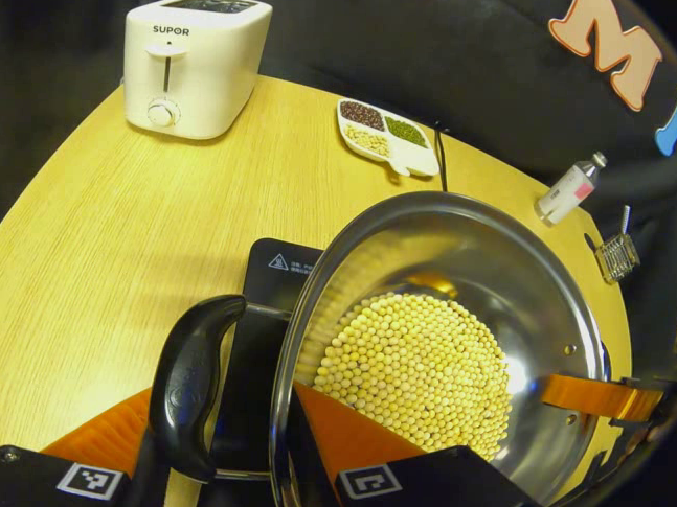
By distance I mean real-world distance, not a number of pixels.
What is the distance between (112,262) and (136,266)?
0.065 feet

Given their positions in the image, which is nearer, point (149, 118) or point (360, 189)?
point (149, 118)

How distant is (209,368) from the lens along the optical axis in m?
0.10

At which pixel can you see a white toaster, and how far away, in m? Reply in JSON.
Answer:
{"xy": [194, 69], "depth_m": 0.244}

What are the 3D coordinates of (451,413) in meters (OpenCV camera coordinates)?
(0.085, 0.118, 0.195)

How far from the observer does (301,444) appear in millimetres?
92

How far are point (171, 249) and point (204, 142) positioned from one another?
6.63 inches

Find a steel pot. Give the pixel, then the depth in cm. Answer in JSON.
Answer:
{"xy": [452, 246], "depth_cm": 22.4}

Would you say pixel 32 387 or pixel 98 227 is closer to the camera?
pixel 32 387

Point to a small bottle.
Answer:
[568,191]

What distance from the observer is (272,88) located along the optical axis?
1.540ft

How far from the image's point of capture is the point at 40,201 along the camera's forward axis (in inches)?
8.03

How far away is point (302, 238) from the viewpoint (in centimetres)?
30.8

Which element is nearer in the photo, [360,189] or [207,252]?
[207,252]

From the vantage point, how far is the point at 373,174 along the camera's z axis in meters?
0.42

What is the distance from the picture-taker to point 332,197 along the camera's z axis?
360mm

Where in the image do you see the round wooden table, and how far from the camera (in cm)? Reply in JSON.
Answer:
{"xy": [87, 231], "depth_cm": 21.3}

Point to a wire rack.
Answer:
(614,256)

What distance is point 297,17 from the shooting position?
429mm

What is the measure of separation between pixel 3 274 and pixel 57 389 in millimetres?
114

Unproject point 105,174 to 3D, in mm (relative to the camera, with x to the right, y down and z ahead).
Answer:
(-217, -89, 253)

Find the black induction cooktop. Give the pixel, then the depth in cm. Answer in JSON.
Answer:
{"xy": [275, 267], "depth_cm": 21.9}

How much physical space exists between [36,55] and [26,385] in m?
0.36
